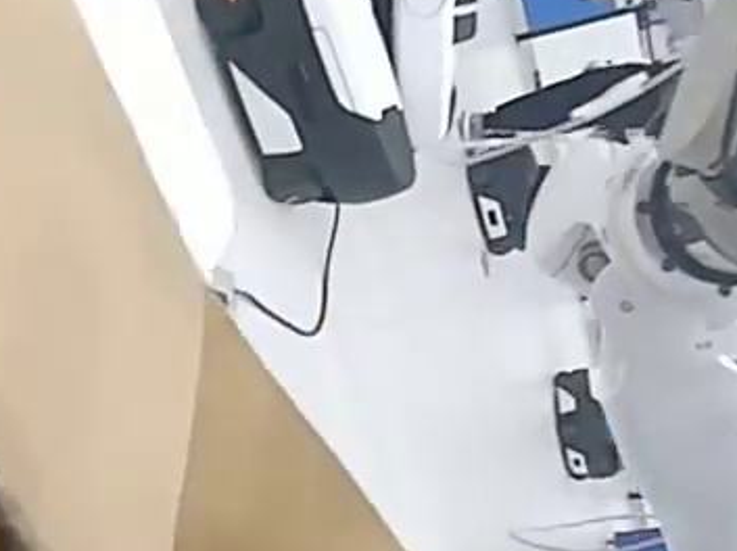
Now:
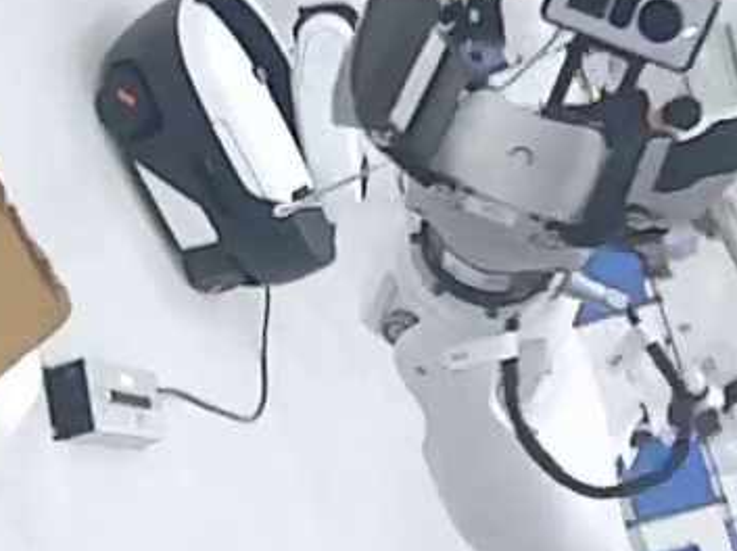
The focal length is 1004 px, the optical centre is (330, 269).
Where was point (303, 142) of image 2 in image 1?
[397, 60]
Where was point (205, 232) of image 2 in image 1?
[290, 140]
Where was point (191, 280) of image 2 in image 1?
[267, 187]
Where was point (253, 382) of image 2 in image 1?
[315, 298]
